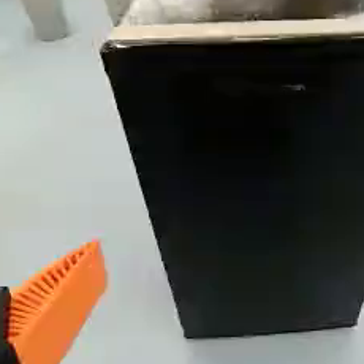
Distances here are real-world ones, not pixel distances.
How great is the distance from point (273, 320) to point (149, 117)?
0.65m

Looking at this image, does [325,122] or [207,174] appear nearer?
[325,122]

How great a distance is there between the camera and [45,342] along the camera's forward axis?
142 millimetres

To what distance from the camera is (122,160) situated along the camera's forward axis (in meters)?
1.67

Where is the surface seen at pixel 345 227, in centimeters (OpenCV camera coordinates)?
(32.1, 9.1, 69.7)

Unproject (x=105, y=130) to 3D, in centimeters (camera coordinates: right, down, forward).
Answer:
(-33.9, -23.8, 184.7)

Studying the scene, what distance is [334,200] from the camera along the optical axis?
64.9cm

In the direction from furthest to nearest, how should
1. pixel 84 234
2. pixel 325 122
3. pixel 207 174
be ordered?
pixel 84 234 > pixel 207 174 > pixel 325 122

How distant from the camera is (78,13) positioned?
10.214ft

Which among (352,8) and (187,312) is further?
(187,312)

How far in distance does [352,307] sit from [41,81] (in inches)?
80.38

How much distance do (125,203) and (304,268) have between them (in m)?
0.83

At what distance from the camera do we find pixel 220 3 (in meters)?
0.62

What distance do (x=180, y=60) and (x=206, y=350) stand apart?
78.4 cm

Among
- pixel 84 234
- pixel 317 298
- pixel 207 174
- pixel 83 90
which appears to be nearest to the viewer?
pixel 207 174

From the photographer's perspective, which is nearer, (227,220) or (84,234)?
(227,220)

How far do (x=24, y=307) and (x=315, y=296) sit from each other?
2.759 feet

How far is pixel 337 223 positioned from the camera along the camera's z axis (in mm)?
692

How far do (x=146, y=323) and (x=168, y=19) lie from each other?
32.37 inches

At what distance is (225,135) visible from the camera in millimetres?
579

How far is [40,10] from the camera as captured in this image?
2609 mm

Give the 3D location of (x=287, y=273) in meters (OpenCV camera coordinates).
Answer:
(0.232, 0.202, 0.807)

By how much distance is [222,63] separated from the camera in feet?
1.65
